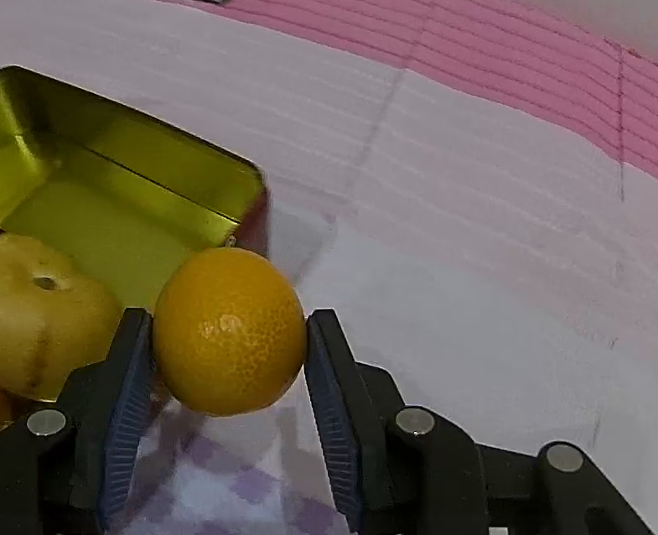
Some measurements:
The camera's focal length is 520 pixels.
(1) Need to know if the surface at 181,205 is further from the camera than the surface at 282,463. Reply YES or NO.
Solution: YES
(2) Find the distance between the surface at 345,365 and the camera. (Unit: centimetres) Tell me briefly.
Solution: About 10.0 cm.
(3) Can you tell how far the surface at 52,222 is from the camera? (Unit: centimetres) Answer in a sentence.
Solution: Its depth is about 22.8 cm.
